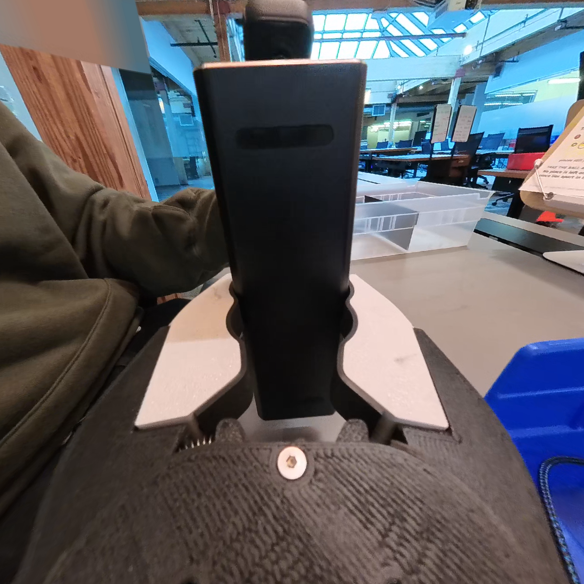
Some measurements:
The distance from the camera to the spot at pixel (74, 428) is 21.4 cm.
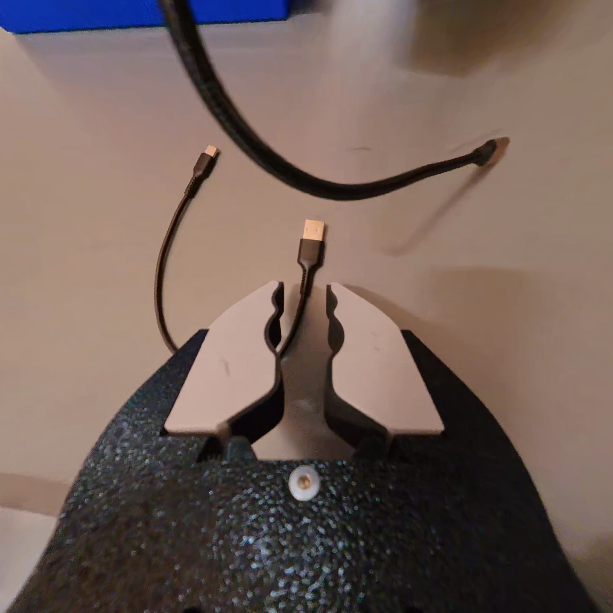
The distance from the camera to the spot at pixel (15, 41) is 23.2 cm.
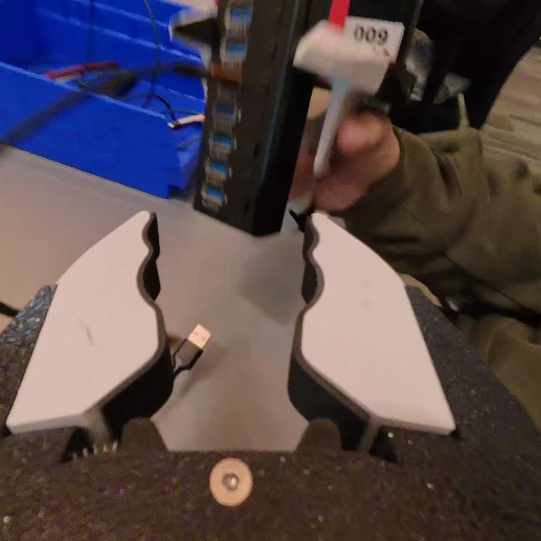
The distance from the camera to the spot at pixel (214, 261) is 31.1 cm.
